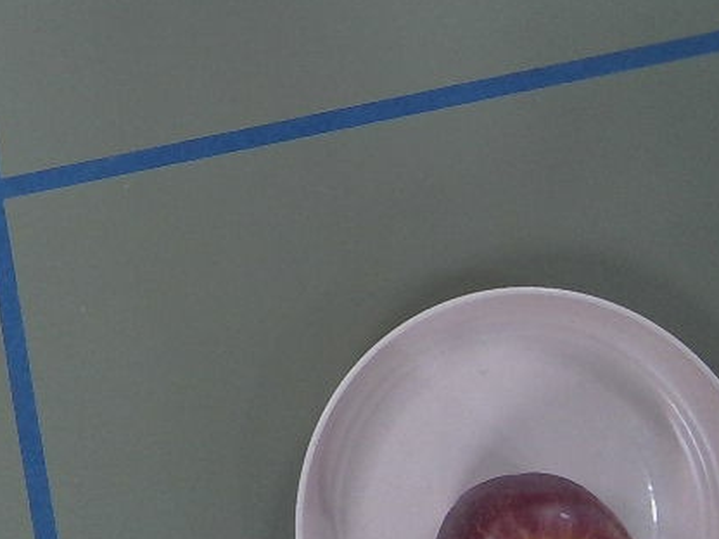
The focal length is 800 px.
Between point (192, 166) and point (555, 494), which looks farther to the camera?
point (192, 166)

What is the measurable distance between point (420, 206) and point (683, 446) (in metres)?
0.156

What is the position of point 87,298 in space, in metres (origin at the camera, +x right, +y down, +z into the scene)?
(-0.126, 0.013, 0.365)

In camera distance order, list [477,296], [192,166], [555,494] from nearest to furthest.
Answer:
1. [555,494]
2. [477,296]
3. [192,166]

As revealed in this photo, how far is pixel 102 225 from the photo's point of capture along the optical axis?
14.51 inches

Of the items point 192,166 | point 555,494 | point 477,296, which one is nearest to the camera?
point 555,494

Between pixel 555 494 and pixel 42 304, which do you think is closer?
pixel 555 494

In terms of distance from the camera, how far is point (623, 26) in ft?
1.284

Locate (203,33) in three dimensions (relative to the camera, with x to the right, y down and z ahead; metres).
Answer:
(-0.075, -0.114, 0.379)

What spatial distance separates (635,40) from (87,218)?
0.275 meters

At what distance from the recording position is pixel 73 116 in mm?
372

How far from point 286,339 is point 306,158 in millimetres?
86

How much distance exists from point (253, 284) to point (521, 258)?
125mm

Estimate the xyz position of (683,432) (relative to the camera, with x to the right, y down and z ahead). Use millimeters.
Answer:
(141, 71, 368)

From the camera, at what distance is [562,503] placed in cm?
30.6

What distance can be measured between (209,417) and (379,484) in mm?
81

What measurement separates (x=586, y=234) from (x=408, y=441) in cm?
12.6

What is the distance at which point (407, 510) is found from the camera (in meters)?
0.361

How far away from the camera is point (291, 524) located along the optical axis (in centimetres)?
36.3

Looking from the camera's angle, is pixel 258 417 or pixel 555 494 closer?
pixel 555 494

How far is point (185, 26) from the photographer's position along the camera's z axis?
1.242 ft

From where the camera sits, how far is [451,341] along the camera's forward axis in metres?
0.362

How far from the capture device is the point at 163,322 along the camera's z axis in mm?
367
